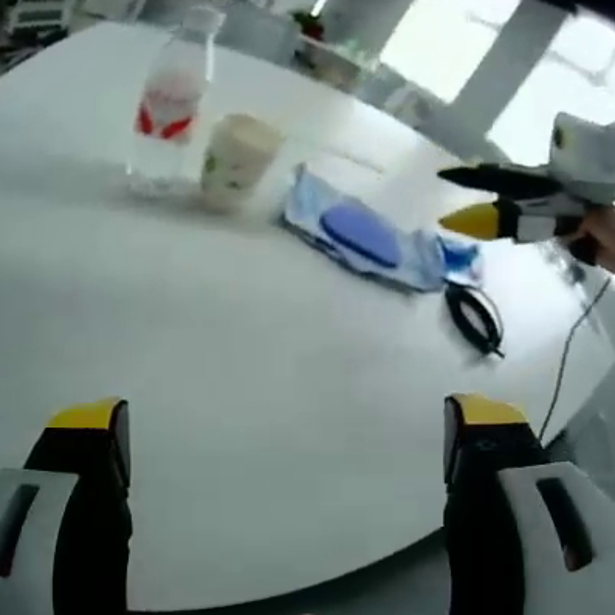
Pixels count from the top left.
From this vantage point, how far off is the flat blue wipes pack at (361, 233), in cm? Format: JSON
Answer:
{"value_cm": 38.6}
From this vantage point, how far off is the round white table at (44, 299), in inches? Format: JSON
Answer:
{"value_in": 7.2}
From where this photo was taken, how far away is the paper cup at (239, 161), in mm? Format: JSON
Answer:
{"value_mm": 276}
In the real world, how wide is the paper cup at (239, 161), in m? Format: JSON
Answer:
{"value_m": 0.057}
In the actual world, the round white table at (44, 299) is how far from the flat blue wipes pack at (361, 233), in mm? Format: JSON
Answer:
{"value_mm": 336}
